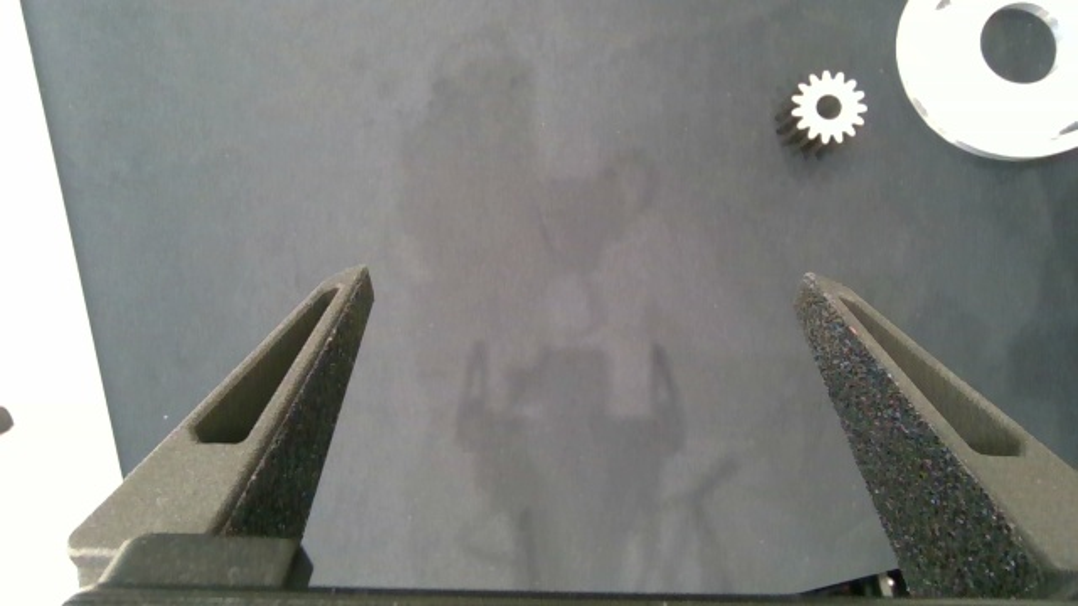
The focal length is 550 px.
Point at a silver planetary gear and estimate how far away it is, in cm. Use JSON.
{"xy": [817, 118], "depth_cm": 31.0}
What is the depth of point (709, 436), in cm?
32.8
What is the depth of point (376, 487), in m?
0.332
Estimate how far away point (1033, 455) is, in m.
0.076
